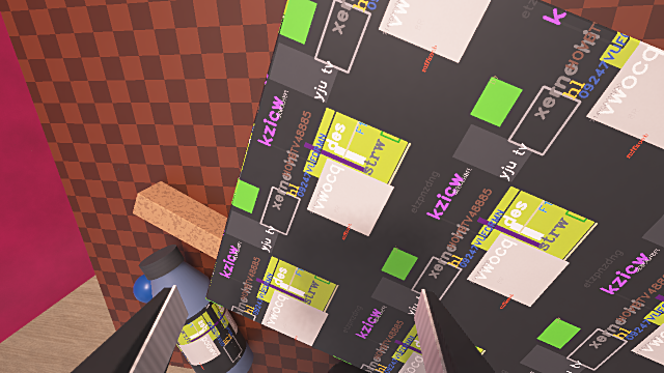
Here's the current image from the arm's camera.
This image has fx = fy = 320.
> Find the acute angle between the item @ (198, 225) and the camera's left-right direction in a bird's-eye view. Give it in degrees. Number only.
28
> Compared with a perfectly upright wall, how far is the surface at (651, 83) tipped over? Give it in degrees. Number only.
90
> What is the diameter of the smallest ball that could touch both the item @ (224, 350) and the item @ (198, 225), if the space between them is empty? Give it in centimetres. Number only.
2
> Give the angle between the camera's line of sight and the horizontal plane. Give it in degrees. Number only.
66
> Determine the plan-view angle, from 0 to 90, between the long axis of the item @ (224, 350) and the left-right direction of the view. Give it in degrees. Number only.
68
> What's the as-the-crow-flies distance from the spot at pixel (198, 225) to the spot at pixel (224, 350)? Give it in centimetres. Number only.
11
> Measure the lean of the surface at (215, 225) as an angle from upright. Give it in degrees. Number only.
0
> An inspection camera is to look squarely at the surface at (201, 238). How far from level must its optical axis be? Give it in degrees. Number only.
90
